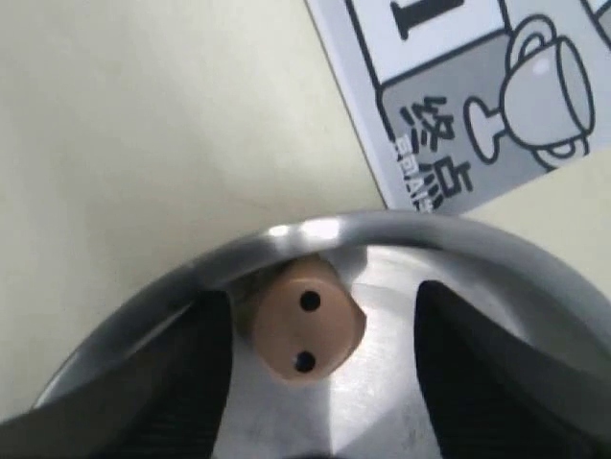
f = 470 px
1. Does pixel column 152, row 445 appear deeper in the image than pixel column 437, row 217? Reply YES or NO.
NO
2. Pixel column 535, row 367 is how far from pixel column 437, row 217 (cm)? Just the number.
4.3
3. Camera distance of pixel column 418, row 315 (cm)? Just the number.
11.4
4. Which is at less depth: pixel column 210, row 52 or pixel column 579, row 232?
pixel column 210, row 52
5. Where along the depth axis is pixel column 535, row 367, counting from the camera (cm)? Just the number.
7.7
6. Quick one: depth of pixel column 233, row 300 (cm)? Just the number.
13.8
